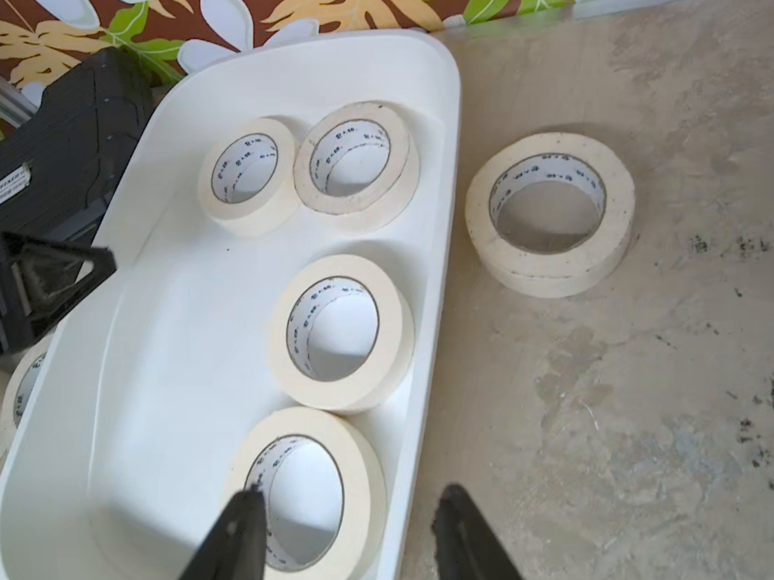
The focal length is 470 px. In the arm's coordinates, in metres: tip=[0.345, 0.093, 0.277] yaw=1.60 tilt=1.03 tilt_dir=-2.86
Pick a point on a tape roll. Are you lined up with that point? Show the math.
Tape roll: pixel (568, 158)
Where the gripper would land if lowered vertically: (498, 530)
Error right in the picture ≈ 0.090 m
Error up in the picture ≈ 0.232 m
Picture right, in the arm's axes = (cos(yaw), sin(yaw)) = (cos(1.60), sin(1.60)) = (-0.029, 1.000)
Picture up, in the arm's axes = (-sin(yaw), cos(yaw)) = (-1.000, -0.029)
Move = error right × picture right + error up × picture up = 0.090 × (-0.029, 1.000) + 0.232 × (-1.000, -0.029) = (-0.235, 0.083) m
New position = tip + move = (0.345, 0.093) + (-0.235, 0.083) = (0.110, 0.176) m
Length of the move = √((-0.235)² + 0.083²) = 0.249 m
Lined up (within 0.02 m)? 0.249 ≥ 0.02, so no
